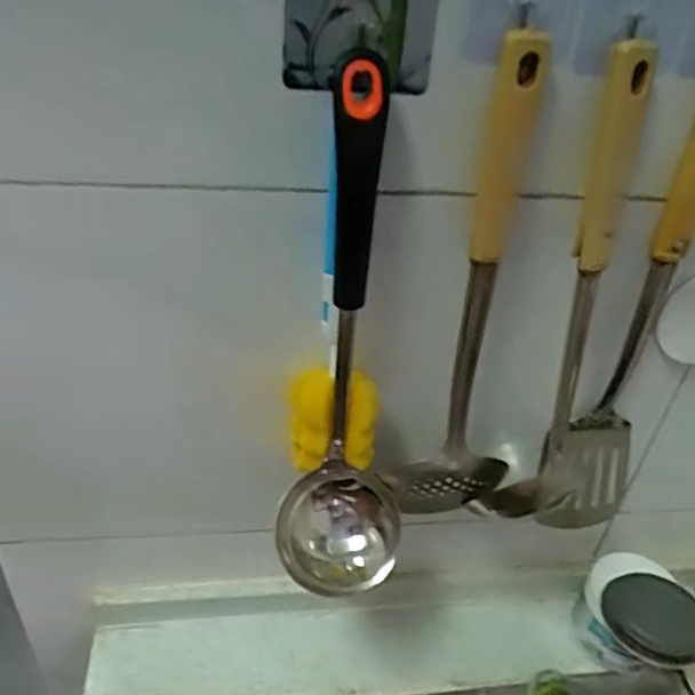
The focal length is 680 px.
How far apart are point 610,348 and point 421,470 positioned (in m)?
0.163

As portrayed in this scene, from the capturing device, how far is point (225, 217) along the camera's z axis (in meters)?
0.421

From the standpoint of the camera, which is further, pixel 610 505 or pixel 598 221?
pixel 610 505

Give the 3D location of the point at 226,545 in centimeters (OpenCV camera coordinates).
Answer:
(-10.1, 16.7, 56.7)

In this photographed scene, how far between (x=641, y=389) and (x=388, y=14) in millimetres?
335

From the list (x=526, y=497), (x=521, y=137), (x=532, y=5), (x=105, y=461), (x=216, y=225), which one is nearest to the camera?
(x=532, y=5)

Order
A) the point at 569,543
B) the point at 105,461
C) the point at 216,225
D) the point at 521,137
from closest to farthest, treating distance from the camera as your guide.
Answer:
the point at 521,137
the point at 216,225
the point at 105,461
the point at 569,543

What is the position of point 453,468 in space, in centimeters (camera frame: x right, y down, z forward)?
(7.3, 8.3, 46.4)

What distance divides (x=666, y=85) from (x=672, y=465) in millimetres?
334

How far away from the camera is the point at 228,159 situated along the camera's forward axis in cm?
51.6

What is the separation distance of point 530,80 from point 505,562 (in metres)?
0.446

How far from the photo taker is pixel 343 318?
39.4 cm

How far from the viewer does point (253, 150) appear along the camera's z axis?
0.505m

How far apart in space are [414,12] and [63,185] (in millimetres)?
204

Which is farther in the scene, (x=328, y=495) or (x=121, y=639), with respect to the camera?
(x=121, y=639)

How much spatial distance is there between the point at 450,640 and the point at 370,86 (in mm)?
485

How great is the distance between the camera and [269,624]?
1.977 feet

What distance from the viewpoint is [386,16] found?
13.13 inches

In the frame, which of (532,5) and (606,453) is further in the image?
(606,453)

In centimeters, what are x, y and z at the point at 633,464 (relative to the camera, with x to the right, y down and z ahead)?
(23.8, 9.8, 56.2)

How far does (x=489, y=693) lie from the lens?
1.900 ft

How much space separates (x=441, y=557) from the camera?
2.004ft

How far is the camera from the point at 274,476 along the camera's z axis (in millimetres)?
554
